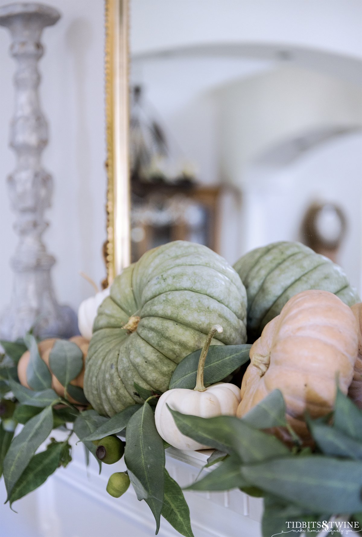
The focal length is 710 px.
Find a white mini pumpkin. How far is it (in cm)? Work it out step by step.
Position in the image: (195, 403)
Edges: (165, 439), (222, 329)
Size in pixels = sqrt((222 - 165)**2 + (439 - 329)**2) = 124 px
True size ~ 13.1 cm
Distance from the camera = focal length * true size / size in pixels = 710 * 13.1 / 124 = 75.0 cm
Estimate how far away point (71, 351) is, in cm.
98.2
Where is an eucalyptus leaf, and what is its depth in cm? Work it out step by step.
Position in the image: (146, 457)
Edges: (138, 409), (157, 532)
Size in pixels = sqrt((157 - 138)**2 + (532 - 409)**2) = 124 px
True size ~ 12.9 cm
Distance from the camera = focal length * true size / size in pixels = 710 * 12.9 / 124 = 73.9 cm
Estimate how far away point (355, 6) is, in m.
0.960
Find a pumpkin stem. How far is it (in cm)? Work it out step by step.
Position in the image: (203, 357)
Edges: (195, 391), (215, 324)
Size in pixels = sqrt((215 - 195)**2 + (391 - 324)**2) = 70 px
True size ~ 7.3 cm
Distance from the camera = focal length * true size / size in pixels = 710 * 7.3 / 70 = 74.0 cm
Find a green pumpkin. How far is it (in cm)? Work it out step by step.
Position in the image: (160, 321)
Edges: (86, 395), (224, 260)
Size in pixels = sqrt((224 - 86)**2 + (395 - 260)**2) = 193 px
True size ~ 22.4 cm
Distance from the camera = focal length * true size / size in pixels = 710 * 22.4 / 193 = 82.4 cm
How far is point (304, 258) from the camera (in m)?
0.885
